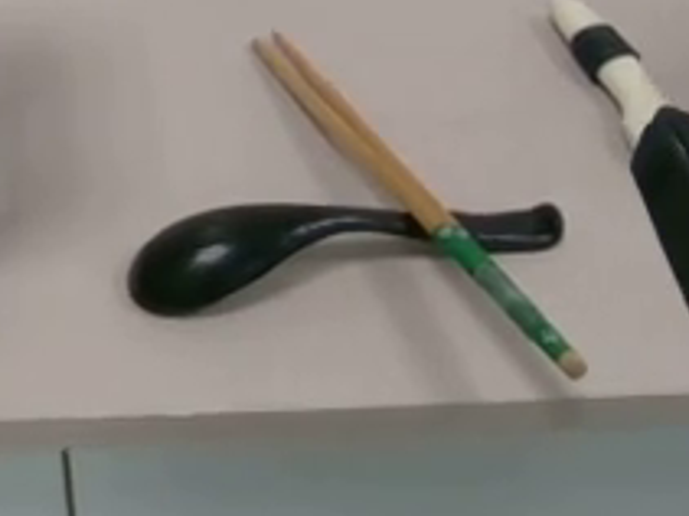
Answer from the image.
Of the point at (576, 181) and the point at (230, 471), the shallower in depth is the point at (230, 471).
The distance separating the point at (576, 181) and the point at (644, 501) is roughly 0.13 m.
The distance between the lens and the point at (164, 435) is 0.34 m.
From the viewpoint of this photo, the point at (648, 311) is 0.40 m away.
The camera is separated from the point at (644, 501) by 0.44 m.
